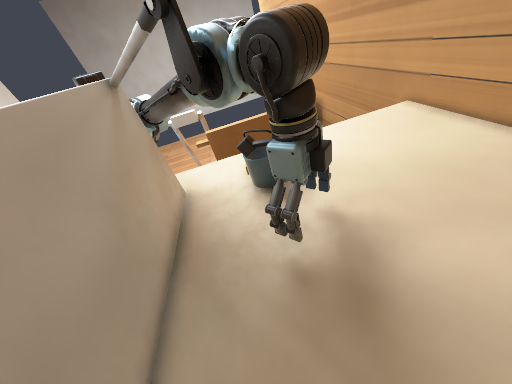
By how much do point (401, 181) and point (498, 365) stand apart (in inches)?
11.95

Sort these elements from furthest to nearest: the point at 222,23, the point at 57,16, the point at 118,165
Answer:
the point at 57,16, the point at 118,165, the point at 222,23

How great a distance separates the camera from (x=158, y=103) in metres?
0.416

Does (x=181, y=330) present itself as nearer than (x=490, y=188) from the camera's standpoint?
Yes

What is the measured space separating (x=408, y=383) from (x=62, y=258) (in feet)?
1.241

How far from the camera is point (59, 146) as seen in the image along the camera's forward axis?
0.232 metres

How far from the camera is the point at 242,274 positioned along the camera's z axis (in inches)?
13.50

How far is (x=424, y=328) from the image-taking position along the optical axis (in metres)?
0.231

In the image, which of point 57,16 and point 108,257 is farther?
point 57,16

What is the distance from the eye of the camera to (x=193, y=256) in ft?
1.314

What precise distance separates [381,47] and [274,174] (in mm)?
833

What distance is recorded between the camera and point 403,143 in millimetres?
518

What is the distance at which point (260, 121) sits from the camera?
3.801 feet

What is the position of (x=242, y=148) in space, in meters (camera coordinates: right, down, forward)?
(-0.022, -0.070, 0.312)

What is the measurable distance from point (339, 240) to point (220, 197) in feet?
1.043

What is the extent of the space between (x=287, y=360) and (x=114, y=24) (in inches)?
221.97

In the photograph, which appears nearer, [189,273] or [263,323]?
[263,323]

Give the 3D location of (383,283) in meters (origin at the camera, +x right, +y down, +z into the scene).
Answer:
(0.182, 0.131, 0.278)

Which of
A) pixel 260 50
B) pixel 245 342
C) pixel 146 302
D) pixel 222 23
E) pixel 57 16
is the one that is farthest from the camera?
pixel 57 16

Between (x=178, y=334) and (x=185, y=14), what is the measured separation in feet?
17.393

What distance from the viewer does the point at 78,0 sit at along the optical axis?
11.465ft

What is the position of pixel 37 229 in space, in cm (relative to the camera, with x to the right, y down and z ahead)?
(-20.6, 3.5, 18.4)

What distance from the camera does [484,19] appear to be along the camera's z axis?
1.478 feet
